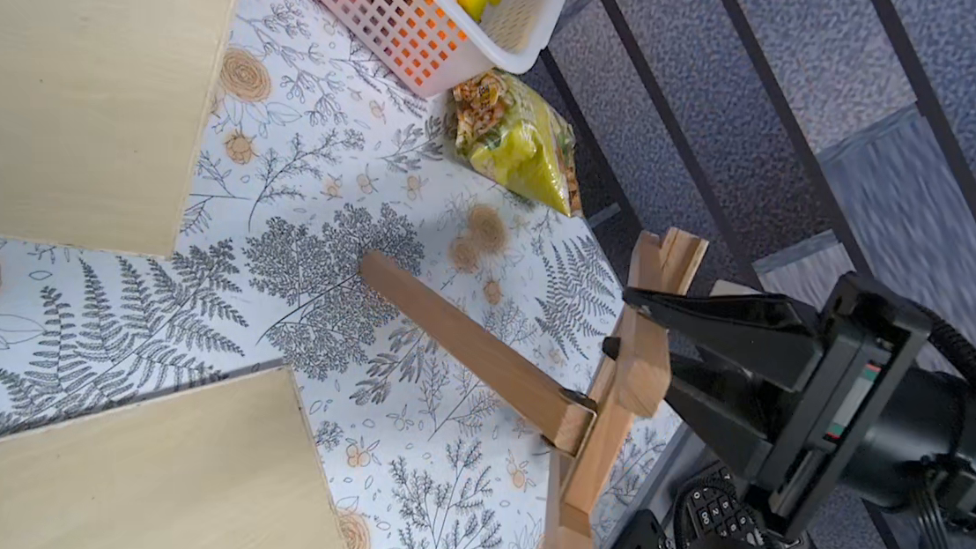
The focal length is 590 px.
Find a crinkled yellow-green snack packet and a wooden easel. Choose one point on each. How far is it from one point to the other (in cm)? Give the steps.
Crinkled yellow-green snack packet: at (516, 143), depth ~ 50.3 cm
Wooden easel: at (580, 422), depth ~ 25.5 cm
Offset across the image ~ 19.3 cm
Depth offset = 50.3 - 25.5 = 24.8 cm
Straight-line distance = sqrt(offset across the image**2 + depth offset**2) = sqrt(19.3**2 + 24.8**2) = 31.4 cm
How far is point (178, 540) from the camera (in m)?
0.308
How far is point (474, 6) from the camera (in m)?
0.525
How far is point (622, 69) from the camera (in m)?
0.609
